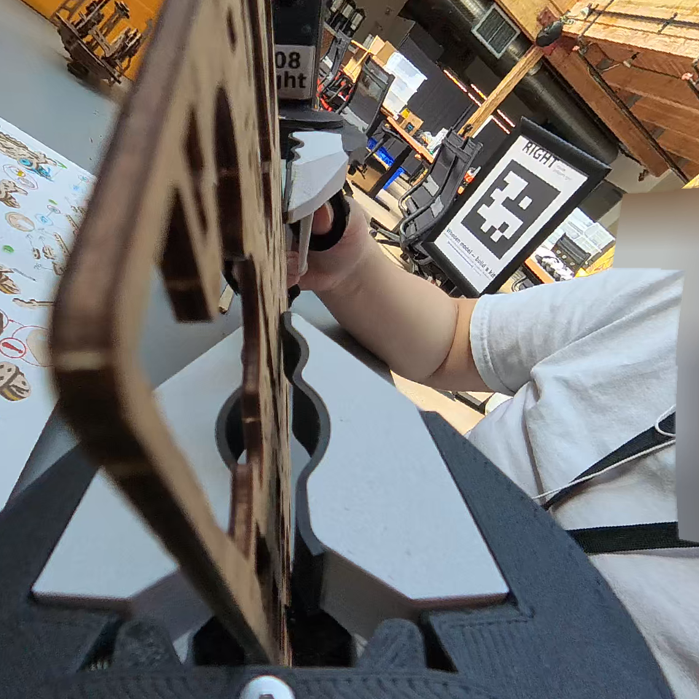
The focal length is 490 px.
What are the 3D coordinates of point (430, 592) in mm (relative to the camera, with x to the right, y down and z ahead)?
(10, 32, 66)

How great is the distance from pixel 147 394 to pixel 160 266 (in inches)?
0.89

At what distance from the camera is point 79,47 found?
44.1 centimetres

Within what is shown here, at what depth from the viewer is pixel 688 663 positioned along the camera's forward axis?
281 mm

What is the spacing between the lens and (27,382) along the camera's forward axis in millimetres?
185

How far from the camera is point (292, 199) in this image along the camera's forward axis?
0.18 metres

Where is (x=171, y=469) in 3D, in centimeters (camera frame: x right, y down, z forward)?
(-1.4, 0.9, 3.5)

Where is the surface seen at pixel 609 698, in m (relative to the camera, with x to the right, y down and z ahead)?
(0.028, 0.038, 0.058)

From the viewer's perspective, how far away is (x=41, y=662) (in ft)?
0.17

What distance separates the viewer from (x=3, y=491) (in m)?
0.16

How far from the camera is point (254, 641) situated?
64 millimetres

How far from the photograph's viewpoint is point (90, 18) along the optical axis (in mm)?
439

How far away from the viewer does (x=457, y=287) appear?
106.5 cm
